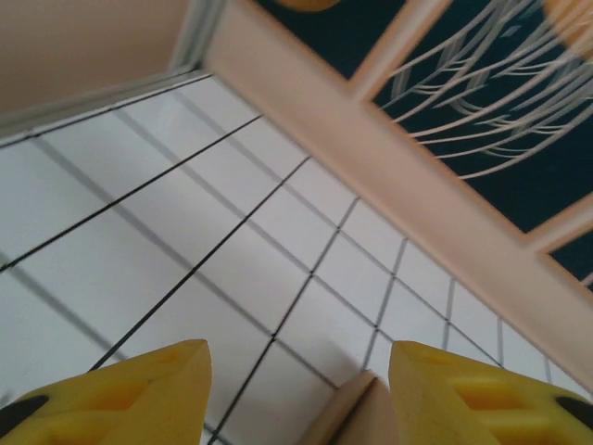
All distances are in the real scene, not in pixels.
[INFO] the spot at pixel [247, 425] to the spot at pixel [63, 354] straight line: 0.147 meters
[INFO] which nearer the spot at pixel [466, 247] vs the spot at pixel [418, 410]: the spot at pixel [418, 410]
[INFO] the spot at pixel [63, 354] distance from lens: 0.255 meters
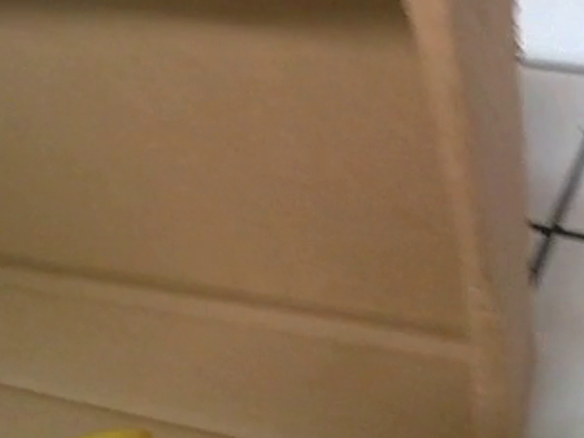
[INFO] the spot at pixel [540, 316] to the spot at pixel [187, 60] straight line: 0.134 meters
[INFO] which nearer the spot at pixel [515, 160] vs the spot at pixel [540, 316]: the spot at pixel [515, 160]
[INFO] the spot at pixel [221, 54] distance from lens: 0.195 meters
